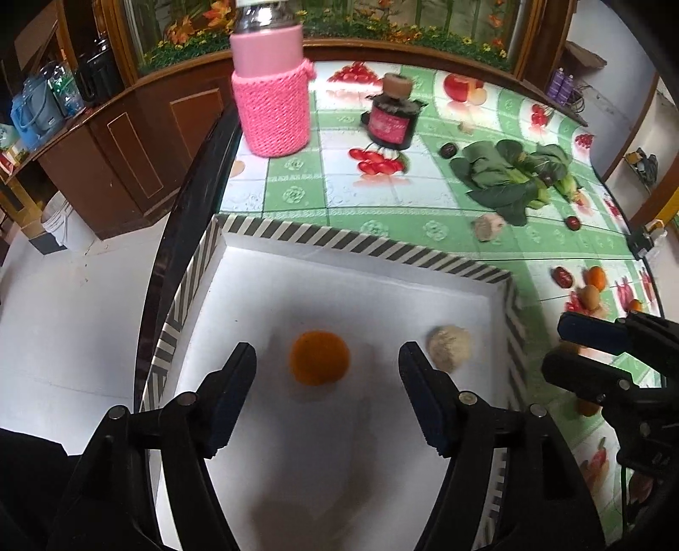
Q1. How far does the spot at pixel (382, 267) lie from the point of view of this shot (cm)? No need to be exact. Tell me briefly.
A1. Roughly 18 centimeters from the viewpoint.

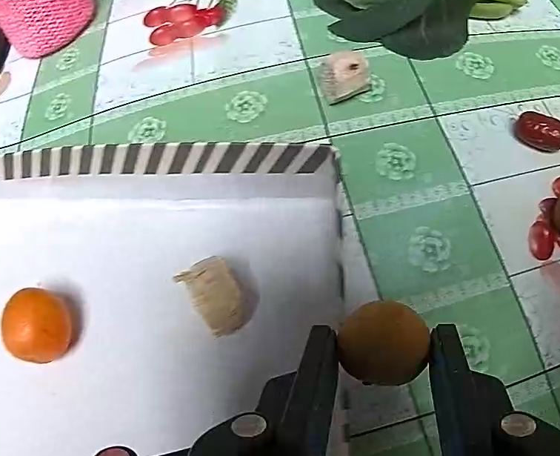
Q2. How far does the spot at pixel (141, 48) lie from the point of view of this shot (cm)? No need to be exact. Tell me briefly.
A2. Roughly 29 centimeters from the viewpoint.

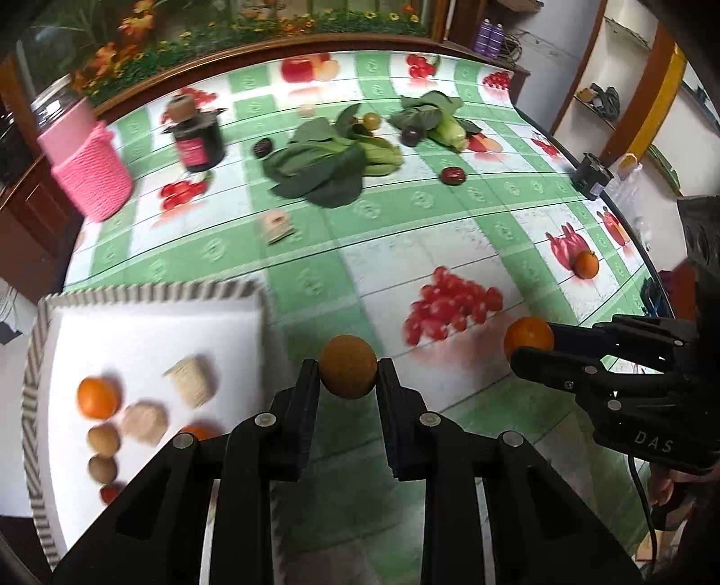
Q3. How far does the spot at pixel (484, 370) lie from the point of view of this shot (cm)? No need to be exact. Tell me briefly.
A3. Roughly 18 centimeters from the viewpoint.

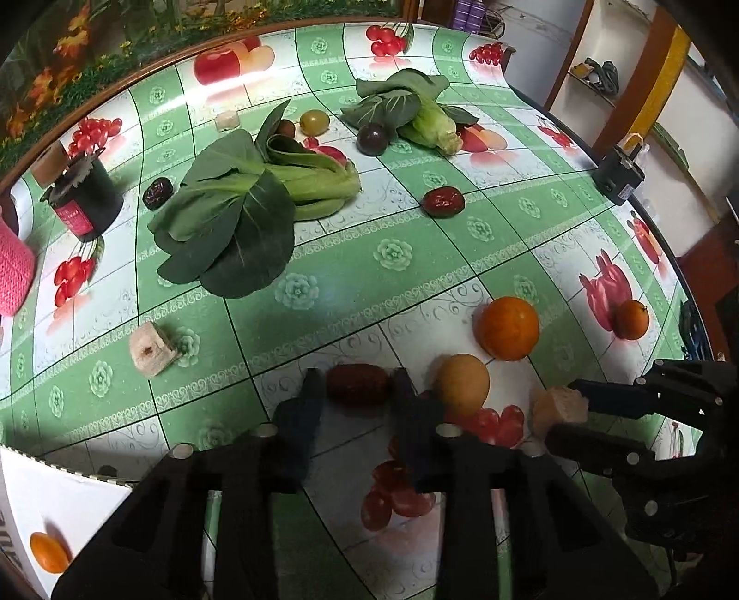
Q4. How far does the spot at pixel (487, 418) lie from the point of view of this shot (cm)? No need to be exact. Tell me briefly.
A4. Roughly 12 centimeters from the viewpoint.

